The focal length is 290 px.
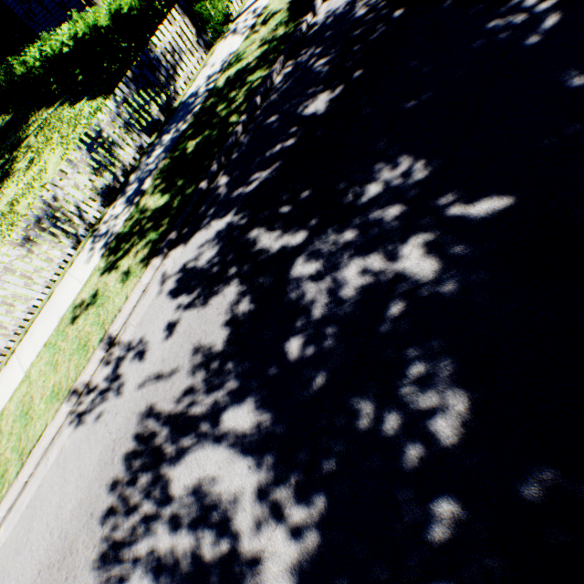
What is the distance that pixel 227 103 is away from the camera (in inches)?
270

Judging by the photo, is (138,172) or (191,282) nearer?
(191,282)

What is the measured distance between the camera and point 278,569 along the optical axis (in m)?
2.87

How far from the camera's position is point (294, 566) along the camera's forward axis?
2822 mm

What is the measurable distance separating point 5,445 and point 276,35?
10.6 meters

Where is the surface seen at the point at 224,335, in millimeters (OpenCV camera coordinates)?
(-995, 643, 4332)

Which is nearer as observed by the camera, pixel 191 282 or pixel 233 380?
pixel 233 380

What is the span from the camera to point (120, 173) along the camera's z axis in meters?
7.94

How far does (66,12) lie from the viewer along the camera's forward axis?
63.6ft

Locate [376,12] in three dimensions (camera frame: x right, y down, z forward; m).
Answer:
(1.64, -5.43, 5.67)

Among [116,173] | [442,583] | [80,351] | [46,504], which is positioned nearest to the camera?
[442,583]

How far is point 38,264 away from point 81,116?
9629 millimetres

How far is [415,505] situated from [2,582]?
648 centimetres

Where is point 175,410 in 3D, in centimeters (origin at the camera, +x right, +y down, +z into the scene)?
(-168, 171, 423)

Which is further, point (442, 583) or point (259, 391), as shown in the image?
point (259, 391)

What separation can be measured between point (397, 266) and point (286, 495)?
9.25ft

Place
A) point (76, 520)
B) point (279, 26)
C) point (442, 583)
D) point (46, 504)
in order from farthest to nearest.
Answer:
point (279, 26)
point (46, 504)
point (76, 520)
point (442, 583)

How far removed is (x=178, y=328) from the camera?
4863 millimetres

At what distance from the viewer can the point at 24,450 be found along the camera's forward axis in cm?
538

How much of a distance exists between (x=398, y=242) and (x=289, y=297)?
5.16 ft

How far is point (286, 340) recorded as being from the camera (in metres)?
3.81

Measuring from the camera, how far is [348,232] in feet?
13.2

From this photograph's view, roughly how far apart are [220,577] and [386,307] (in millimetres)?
3395
